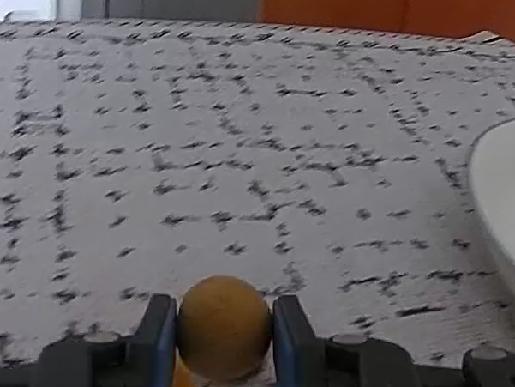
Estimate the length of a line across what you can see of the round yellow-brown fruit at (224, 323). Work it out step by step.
Real size ≈ 2.4 cm
Endpoints: (224, 275), (224, 383)
Size in the image = 383 - 275 = 108 px
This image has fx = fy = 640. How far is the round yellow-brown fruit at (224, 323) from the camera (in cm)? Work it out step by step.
Distance from the camera = focal length * real size / size in the image = 640 * 2.4 / 108 = 14.2 cm
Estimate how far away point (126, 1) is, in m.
1.64
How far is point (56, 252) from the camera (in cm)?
23.5
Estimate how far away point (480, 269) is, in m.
0.27
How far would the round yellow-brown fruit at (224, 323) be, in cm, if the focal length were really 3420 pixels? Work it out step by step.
Distance from the camera = focal length * real size / size in the image = 3420 * 2.4 / 108 = 76.0 cm
